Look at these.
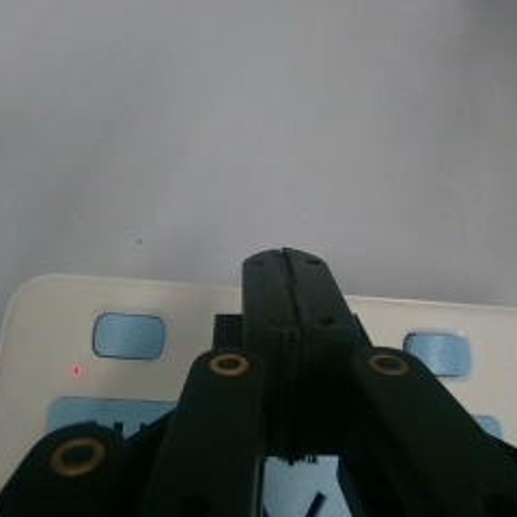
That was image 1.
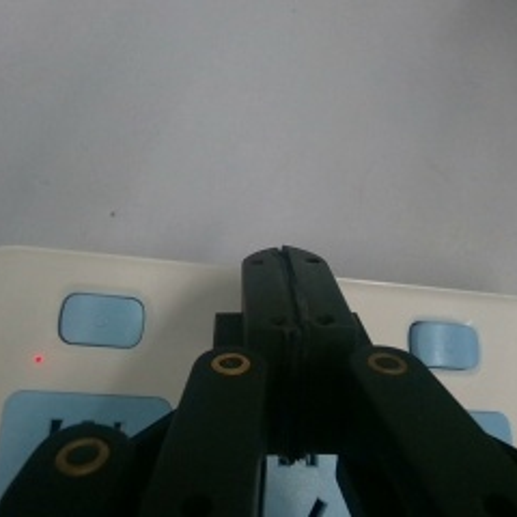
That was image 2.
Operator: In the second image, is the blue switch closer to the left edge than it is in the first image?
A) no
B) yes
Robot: A)
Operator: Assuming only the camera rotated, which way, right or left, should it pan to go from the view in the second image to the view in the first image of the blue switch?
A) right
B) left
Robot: A)
